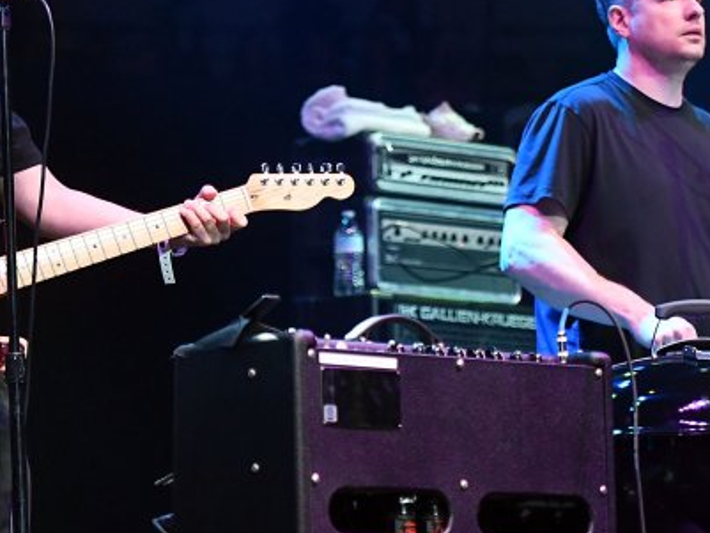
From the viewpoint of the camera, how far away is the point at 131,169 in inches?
286

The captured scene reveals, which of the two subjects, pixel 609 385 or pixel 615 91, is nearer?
pixel 609 385

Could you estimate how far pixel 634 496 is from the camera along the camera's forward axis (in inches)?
142

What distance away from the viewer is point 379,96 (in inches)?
351

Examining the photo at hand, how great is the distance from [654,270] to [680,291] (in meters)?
0.08

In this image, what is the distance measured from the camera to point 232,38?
30.9ft

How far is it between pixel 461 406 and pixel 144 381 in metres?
4.06

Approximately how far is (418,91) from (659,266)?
435 cm

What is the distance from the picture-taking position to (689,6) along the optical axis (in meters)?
5.11

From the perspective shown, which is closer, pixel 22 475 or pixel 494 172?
pixel 22 475

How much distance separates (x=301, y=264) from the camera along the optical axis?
695 cm

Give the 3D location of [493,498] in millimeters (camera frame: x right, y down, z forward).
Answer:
(230, 386, 3333)

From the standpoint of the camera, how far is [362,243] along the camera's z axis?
6.72 meters

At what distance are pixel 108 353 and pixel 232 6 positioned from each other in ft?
9.57

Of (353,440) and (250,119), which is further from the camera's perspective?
(250,119)

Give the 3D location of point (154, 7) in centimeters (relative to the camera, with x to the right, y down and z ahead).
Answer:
(-93, -121, 947)

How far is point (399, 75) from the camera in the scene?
9109 mm

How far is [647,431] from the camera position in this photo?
3.62 metres

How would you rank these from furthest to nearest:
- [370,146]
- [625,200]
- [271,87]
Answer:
[271,87]
[370,146]
[625,200]

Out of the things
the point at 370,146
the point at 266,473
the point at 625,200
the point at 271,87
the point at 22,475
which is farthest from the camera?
the point at 271,87

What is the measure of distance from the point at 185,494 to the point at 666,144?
84.3 inches

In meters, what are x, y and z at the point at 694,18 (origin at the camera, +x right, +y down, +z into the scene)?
(0.88, -0.64, 5.11)

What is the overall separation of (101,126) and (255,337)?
4238 mm
